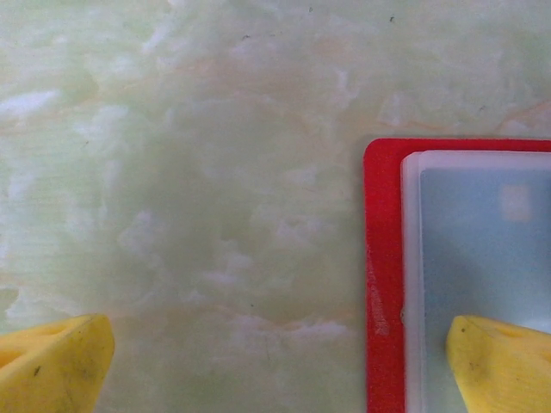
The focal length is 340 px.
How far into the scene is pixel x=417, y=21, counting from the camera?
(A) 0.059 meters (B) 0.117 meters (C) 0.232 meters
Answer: B
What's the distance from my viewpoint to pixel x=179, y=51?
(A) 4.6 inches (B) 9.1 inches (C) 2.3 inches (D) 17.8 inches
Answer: A
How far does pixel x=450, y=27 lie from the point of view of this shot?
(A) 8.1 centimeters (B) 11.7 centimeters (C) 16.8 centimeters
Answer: B
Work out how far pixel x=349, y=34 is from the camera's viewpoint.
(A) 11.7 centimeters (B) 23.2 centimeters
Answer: A
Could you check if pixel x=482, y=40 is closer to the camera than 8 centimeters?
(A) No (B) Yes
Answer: A
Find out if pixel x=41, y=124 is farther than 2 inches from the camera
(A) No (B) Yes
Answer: B
